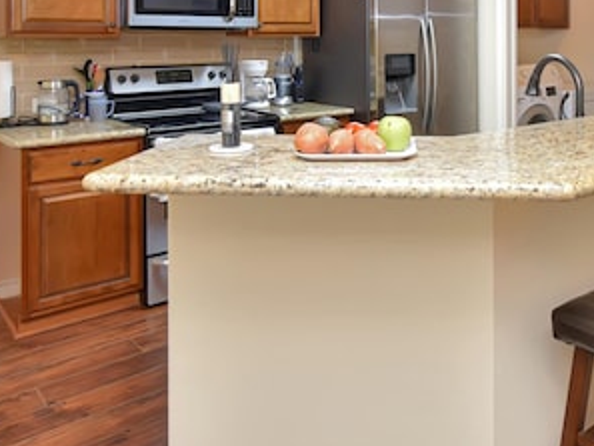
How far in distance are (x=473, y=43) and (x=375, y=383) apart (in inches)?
136

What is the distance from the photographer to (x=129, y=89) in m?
4.09

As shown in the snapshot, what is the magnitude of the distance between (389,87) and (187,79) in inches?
47.0

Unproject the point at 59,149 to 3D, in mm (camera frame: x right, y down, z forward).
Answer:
(-1070, -346, 3415)

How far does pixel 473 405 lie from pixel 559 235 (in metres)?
0.44

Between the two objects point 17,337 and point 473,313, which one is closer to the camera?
point 473,313

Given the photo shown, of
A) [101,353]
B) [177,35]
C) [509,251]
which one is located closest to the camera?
[509,251]

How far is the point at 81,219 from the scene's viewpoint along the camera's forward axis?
11.6 ft

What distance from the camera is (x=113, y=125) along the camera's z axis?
3.75 metres

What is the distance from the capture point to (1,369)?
10.3 feet

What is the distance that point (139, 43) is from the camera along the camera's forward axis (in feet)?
13.6

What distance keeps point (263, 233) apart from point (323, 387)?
0.37 m

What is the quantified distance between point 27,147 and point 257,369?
2087 millimetres

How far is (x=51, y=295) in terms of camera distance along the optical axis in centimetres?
352

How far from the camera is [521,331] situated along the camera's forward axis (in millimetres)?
1596

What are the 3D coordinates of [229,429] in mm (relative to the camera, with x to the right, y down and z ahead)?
(-147, 463, 1709)

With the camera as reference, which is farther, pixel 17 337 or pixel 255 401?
pixel 17 337

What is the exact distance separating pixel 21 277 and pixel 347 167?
241 centimetres

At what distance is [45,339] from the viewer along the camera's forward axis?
3439mm

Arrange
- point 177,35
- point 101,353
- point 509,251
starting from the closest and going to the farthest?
point 509,251, point 101,353, point 177,35

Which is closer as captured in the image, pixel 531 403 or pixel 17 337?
pixel 531 403

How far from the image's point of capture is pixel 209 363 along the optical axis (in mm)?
1697

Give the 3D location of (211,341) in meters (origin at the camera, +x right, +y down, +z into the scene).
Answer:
(-0.19, 0.26, 1.69)
